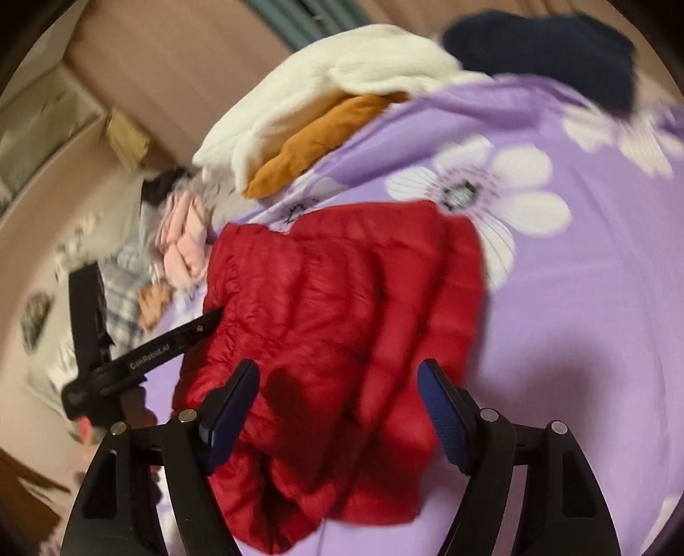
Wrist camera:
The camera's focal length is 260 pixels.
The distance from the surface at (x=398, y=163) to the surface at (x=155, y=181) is 130.3 cm.
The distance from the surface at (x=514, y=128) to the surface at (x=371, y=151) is 18.8 cm.
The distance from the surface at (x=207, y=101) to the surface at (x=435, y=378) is 154.0 cm.
